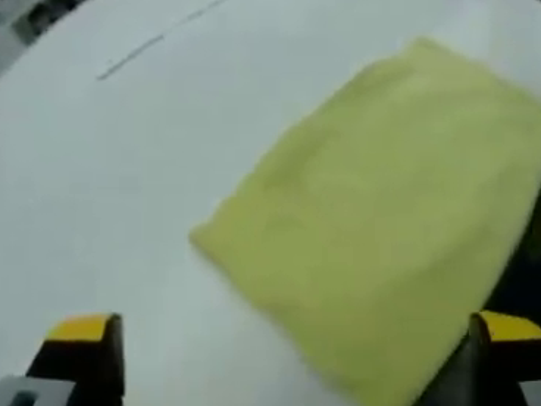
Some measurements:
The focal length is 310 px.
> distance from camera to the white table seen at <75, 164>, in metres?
0.346 metres
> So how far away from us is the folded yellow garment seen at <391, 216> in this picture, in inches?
9.0 inches
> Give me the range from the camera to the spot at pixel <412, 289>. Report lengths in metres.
0.200 metres
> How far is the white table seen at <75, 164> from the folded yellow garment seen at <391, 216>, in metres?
0.370 metres
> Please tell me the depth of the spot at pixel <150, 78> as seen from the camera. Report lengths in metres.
0.394 metres
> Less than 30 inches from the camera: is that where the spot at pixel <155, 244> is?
yes
